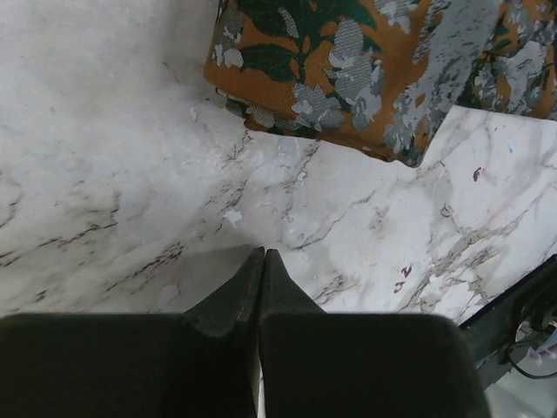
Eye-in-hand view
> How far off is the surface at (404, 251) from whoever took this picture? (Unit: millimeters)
Its depth is about 211 mm.
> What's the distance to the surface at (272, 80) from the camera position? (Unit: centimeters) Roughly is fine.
8 cm or so.
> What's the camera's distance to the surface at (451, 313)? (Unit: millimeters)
Around 274 mm.
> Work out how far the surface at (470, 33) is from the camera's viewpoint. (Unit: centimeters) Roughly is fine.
10 cm, roughly.
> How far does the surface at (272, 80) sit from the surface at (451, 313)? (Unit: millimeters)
264 mm or so.
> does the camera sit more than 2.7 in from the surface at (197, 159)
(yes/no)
yes
